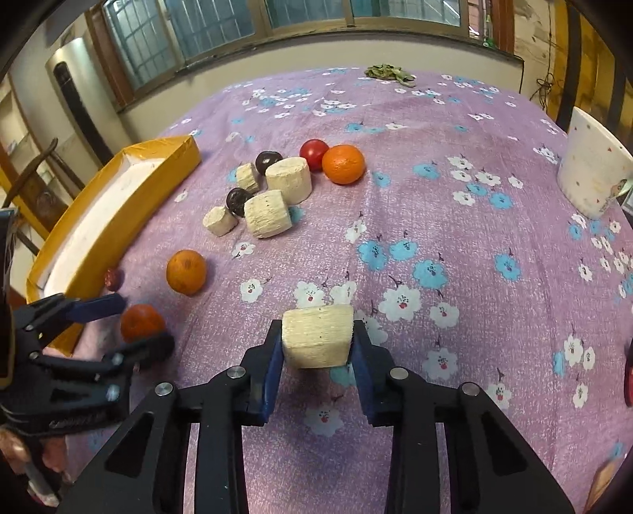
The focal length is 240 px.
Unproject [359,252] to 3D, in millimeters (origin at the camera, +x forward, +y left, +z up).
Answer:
(152, -29, 7)

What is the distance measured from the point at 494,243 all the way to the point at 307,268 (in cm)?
13.8

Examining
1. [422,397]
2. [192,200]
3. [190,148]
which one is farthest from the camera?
[190,148]

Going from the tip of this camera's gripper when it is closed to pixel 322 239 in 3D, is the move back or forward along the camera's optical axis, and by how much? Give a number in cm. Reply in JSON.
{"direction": "forward", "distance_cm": 3.9}

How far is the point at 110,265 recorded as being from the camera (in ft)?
0.626

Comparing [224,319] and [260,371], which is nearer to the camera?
[260,371]

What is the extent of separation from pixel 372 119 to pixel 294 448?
0.336 m

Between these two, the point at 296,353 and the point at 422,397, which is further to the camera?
the point at 296,353

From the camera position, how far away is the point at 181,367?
0.426ft

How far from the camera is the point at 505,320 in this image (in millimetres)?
112

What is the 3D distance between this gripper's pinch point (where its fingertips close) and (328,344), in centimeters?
2.7

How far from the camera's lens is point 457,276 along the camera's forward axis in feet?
0.444

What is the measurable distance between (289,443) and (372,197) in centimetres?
17.1

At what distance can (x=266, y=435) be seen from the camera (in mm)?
102

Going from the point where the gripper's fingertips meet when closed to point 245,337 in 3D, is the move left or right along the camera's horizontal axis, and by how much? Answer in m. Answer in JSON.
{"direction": "left", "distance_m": 0.042}

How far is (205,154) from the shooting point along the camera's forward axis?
294 mm

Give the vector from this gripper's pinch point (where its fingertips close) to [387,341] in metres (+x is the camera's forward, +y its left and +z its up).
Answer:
(-0.007, -0.038, -0.005)

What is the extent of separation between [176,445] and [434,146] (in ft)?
0.980

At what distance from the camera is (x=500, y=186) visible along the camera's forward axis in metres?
0.173

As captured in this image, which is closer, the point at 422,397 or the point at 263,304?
the point at 422,397

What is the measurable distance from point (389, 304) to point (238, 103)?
0.499 meters

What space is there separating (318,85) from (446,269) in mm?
466

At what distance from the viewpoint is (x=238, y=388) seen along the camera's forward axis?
0.070 m

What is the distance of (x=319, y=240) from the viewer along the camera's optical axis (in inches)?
6.63

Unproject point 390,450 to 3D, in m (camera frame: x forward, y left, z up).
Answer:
(0.088, -0.037, -0.091)

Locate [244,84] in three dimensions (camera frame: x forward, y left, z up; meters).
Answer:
(0.482, 0.179, 0.460)

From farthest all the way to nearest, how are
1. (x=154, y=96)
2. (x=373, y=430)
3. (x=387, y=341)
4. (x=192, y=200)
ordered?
1. (x=154, y=96)
2. (x=192, y=200)
3. (x=387, y=341)
4. (x=373, y=430)
